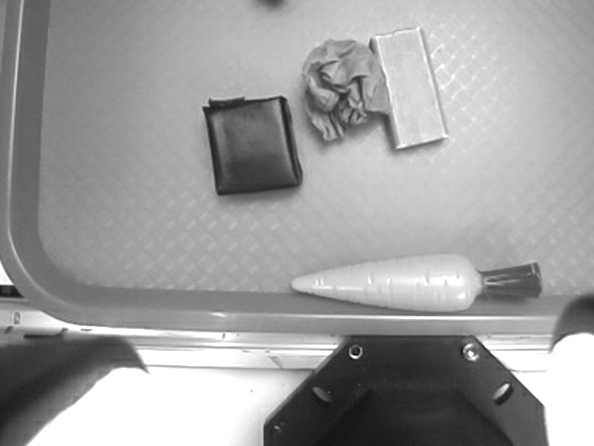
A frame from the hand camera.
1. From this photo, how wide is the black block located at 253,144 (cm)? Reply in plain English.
Just about 4.1 cm.
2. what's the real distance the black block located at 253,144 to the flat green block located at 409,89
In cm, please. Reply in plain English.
I get 8.5 cm.
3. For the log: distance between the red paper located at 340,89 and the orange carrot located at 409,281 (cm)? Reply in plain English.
About 10.1 cm, straight-line.
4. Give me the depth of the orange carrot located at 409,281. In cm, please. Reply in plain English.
The orange carrot located at 409,281 sits about 25.7 cm away.
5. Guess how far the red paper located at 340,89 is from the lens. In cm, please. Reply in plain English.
It's about 24.7 cm away.
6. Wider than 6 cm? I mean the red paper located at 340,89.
no
